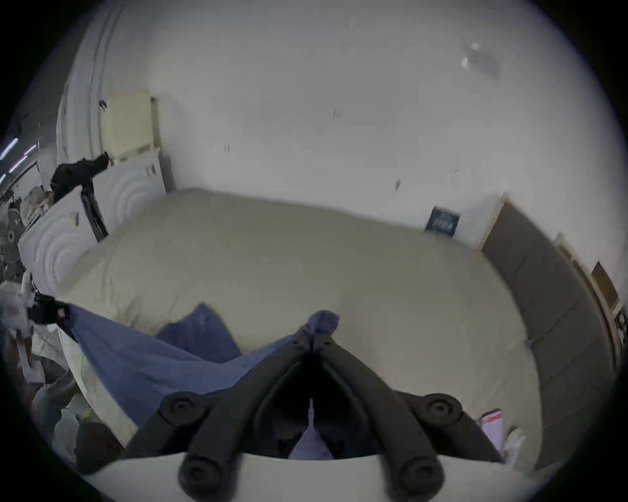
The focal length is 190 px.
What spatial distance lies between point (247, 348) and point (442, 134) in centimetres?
108.9

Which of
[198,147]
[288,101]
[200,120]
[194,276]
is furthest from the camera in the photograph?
[198,147]

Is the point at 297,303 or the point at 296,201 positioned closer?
the point at 297,303

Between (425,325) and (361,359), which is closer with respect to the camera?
(361,359)

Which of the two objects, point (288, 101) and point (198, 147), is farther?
point (198, 147)

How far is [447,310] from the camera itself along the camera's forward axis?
45.3 cm

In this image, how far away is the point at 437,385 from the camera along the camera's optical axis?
287 mm

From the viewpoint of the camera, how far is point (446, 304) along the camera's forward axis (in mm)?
473

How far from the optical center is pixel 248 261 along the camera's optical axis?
0.572 metres

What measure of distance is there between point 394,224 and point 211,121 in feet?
4.025

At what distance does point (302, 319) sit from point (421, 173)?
33.04 inches

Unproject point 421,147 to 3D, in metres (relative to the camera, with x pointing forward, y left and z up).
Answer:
(0.687, -0.502, 0.485)

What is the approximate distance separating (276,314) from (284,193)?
2.485 ft

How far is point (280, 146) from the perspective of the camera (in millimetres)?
862

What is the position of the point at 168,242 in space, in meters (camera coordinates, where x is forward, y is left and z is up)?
(0.608, 0.594, 0.038)

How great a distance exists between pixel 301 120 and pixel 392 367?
101.5 cm

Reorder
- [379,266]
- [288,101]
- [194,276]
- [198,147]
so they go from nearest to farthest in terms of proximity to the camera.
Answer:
[194,276] < [379,266] < [288,101] < [198,147]

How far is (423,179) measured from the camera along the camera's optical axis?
768 millimetres

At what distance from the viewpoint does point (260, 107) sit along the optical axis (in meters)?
0.749

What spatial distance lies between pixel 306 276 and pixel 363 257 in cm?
22.6

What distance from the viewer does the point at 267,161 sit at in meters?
0.927

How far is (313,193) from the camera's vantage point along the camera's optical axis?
3.186ft

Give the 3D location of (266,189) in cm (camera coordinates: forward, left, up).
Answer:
(102.5, 27.7, 36.2)
